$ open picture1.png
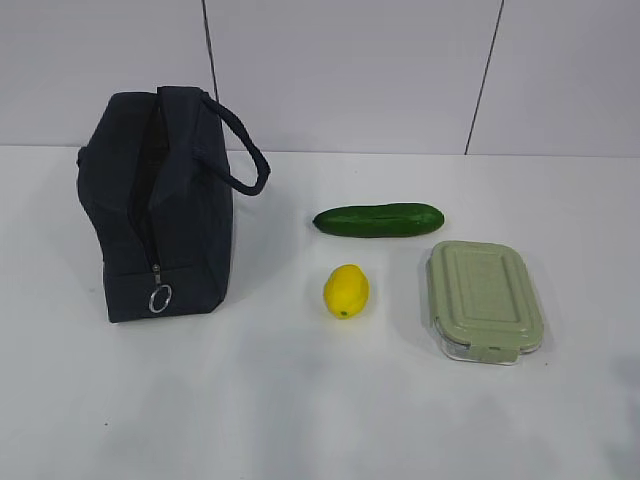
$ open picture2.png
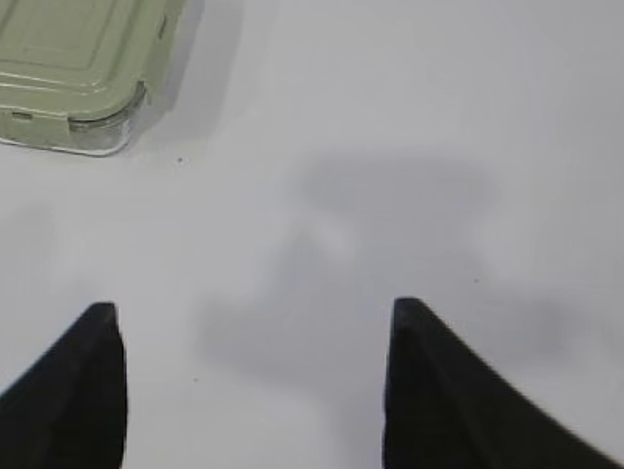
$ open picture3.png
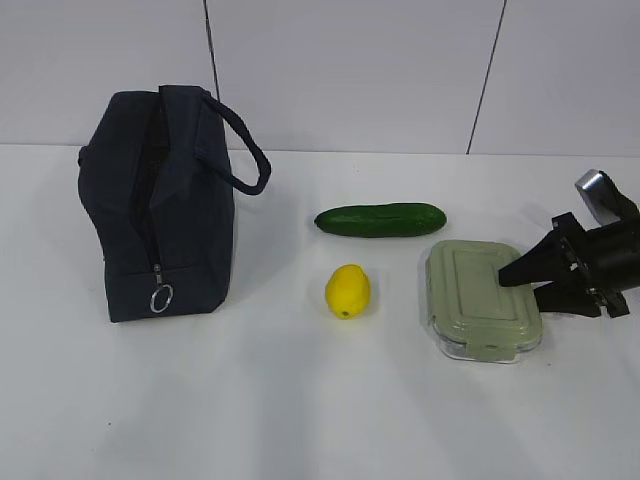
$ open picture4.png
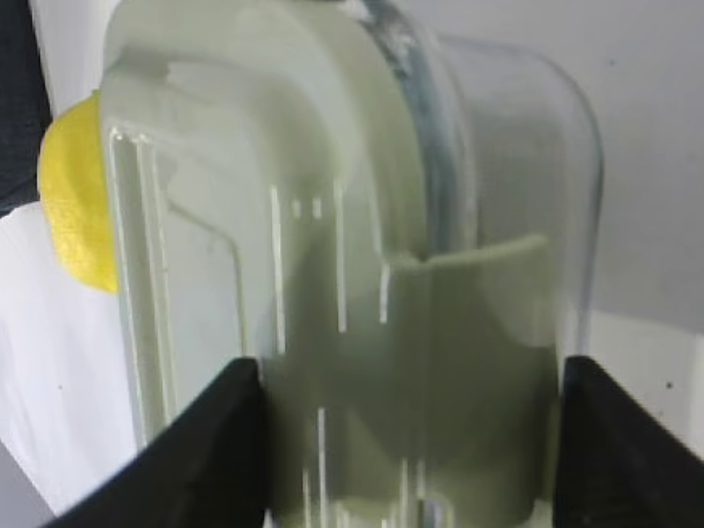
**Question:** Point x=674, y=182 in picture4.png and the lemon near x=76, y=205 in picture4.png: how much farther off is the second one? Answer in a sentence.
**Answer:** Depth-wise, the lemon near x=76, y=205 in picture4.png exceeds point x=674, y=182 in picture4.png by 13.0 cm.

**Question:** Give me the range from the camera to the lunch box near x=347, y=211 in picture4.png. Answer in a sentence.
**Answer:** The lunch box near x=347, y=211 in picture4.png is at a depth of 9.7 cm.

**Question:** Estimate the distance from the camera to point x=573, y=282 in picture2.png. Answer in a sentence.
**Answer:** The distance from the camera to point x=573, y=282 in picture2.png is 39.3 cm.

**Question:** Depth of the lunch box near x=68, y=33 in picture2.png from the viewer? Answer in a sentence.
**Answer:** From the lens, the lunch box near x=68, y=33 in picture2.png is about 38.8 cm away.

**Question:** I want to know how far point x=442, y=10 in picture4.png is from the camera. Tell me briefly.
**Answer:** The depth of point x=442, y=10 in picture4.png is 16.5 cm.

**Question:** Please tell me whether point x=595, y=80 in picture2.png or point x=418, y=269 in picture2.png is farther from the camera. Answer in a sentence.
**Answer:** When point x=595, y=80 in picture2.png and point x=418, y=269 in picture2.png are compared by camera distance, the farther is point x=595, y=80 in picture2.png.

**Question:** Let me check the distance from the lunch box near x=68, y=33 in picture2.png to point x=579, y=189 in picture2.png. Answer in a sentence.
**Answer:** The actual distance between the lunch box near x=68, y=33 in picture2.png and point x=579, y=189 in picture2.png is close to 28.3 cm.

